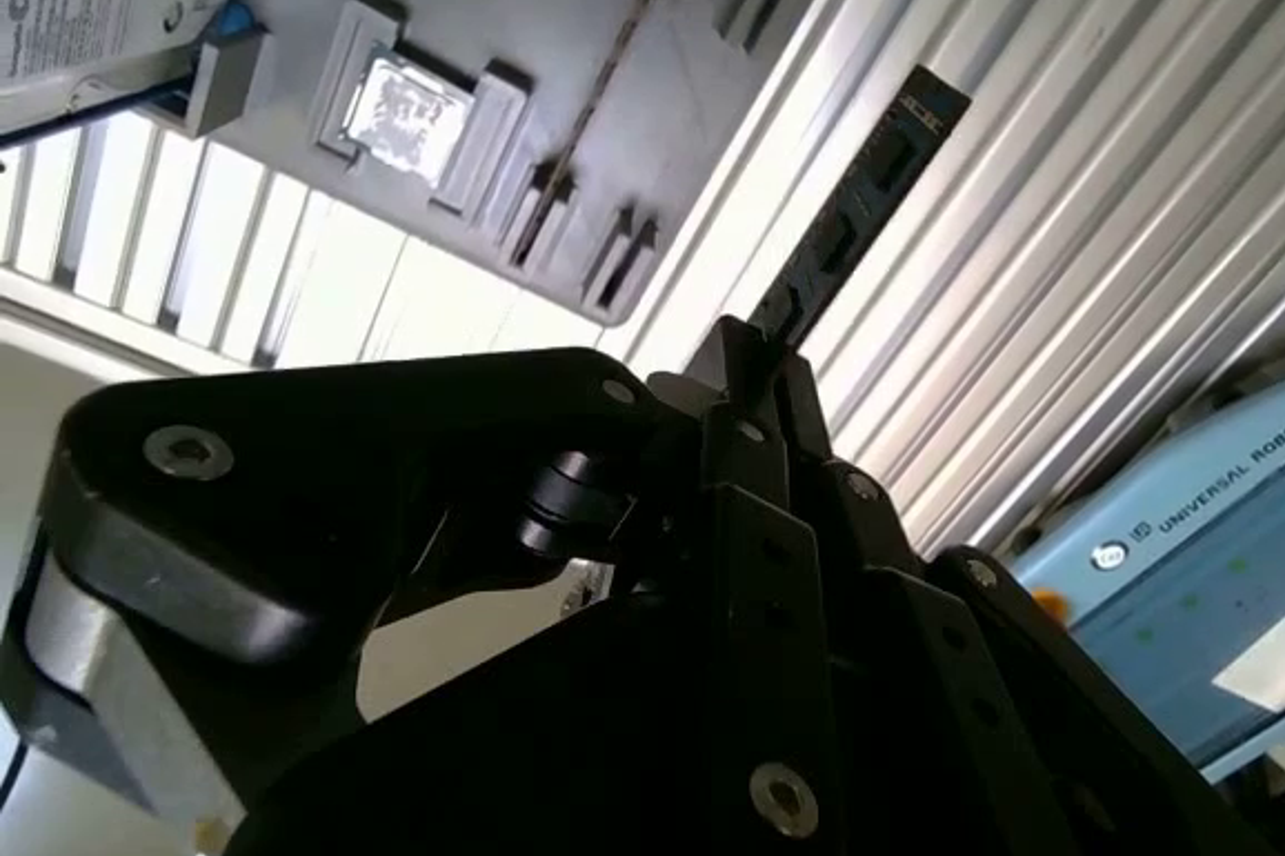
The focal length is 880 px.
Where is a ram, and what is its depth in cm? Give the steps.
Pixel: (859, 216)
Opposite edges: (775, 335), (943, 84)
Size in pixels = sqrt((943 - 775)**2 + (335 - 84)**2) = 302 px
Real size ~ 4.8 cm
Distance from the camera = focal length * real size / size in pixels = 880 * 4.8 / 302 = 14.0 cm
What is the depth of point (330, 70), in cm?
29.9
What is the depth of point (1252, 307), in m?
0.380
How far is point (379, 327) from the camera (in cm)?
36.9
